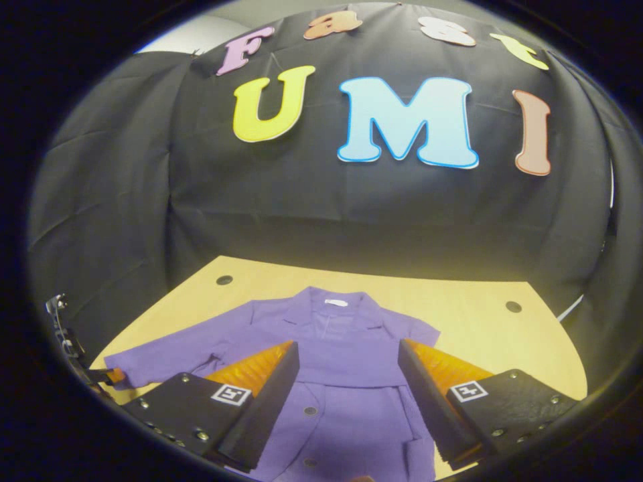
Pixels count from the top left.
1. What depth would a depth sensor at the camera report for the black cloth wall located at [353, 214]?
Close to 22.0 inches.
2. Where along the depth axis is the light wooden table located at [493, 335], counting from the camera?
Looks like 12.2 inches.
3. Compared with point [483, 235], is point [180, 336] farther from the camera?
No.
